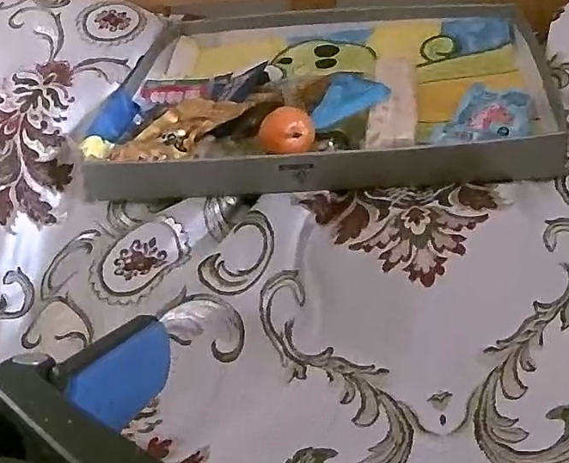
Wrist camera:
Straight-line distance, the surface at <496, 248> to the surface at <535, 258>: 2.5 cm.
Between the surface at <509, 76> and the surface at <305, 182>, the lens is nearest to the surface at <305, 182>.
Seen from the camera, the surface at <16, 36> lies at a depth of 55.2 cm.
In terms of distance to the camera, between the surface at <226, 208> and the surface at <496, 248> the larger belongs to the surface at <226, 208>.
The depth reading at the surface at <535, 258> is 37.0 cm.
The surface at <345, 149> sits 44.5 cm from the camera.
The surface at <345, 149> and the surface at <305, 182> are 3.6 cm apart.
